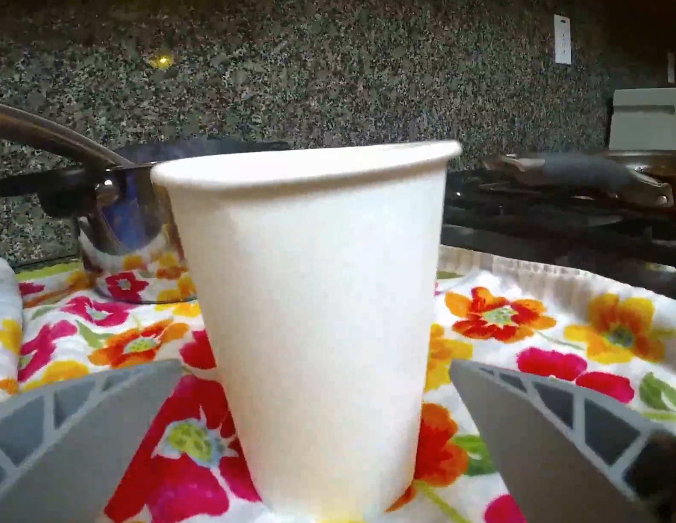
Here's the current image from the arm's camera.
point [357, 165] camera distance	79 millimetres
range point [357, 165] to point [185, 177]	36 millimetres
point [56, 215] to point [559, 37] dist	1087 millimetres
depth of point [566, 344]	208 millimetres
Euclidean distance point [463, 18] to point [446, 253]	615 millimetres
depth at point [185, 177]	83 millimetres
